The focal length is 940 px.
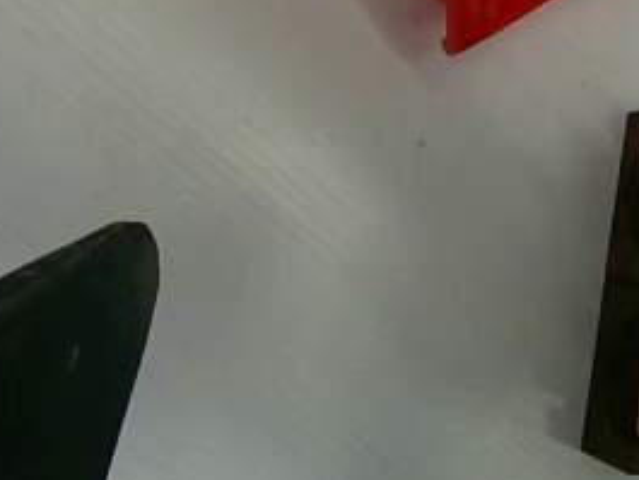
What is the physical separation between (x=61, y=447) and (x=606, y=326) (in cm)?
22.7

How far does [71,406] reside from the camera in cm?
13.1

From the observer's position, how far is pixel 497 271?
1.016ft

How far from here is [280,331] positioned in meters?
0.292

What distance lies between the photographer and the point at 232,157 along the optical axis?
28.6cm

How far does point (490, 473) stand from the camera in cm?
31.2

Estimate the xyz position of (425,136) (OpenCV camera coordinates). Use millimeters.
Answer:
(34, -33, 302)

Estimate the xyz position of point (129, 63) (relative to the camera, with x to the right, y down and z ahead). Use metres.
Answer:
(-0.054, -0.051, 0.278)

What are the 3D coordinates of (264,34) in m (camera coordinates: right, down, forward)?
(-0.017, -0.062, 0.287)

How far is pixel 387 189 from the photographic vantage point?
0.982 ft

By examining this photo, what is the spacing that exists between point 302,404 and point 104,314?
0.528 feet

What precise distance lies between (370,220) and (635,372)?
0.336ft

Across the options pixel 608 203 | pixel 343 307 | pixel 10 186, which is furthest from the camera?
pixel 608 203

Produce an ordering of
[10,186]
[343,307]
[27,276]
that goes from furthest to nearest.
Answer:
[343,307]
[10,186]
[27,276]

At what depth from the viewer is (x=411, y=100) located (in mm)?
300

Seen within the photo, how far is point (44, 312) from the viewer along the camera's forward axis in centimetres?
12.3

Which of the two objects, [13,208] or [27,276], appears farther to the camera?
[13,208]

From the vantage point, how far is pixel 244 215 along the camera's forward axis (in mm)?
288

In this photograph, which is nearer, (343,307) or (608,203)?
(343,307)

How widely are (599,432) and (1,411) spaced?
9.53 inches

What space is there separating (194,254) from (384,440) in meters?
0.083

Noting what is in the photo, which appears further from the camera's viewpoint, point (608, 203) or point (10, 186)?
point (608, 203)

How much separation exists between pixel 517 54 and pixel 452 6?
54 mm
